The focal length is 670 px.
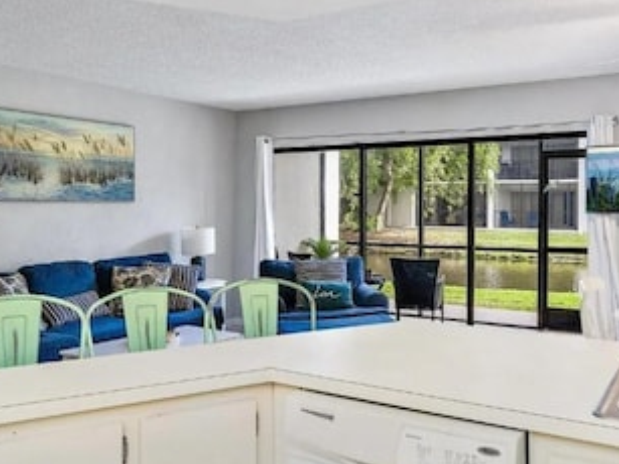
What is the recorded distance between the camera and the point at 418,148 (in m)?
6.98

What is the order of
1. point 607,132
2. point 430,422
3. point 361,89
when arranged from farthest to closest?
point 361,89
point 607,132
point 430,422

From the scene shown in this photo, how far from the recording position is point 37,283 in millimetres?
5439

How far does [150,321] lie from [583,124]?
444cm

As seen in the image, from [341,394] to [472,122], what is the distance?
4934 mm

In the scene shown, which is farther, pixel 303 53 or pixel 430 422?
pixel 303 53

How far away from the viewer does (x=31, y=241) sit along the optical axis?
18.8 feet

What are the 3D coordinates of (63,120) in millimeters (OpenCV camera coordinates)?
(-2070, -962, 5888)

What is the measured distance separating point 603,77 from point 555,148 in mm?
824

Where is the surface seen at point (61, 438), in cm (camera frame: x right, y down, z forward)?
(-56, 47, 161)

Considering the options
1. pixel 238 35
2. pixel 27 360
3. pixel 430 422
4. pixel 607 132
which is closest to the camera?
pixel 430 422

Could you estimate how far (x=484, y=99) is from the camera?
240 inches

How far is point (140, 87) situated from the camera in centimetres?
630

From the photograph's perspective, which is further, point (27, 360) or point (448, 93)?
point (448, 93)

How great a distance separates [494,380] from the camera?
1692mm

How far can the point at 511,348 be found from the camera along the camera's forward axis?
2077 millimetres

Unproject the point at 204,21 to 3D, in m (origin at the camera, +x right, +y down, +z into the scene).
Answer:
(-0.62, -1.27, 4.04)

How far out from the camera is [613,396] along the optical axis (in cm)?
152

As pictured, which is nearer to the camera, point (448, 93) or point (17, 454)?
point (17, 454)

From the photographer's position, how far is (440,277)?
21.2 feet

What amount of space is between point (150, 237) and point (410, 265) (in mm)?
2576

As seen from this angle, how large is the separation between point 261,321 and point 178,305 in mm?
3534

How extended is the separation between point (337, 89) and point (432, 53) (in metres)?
1.70
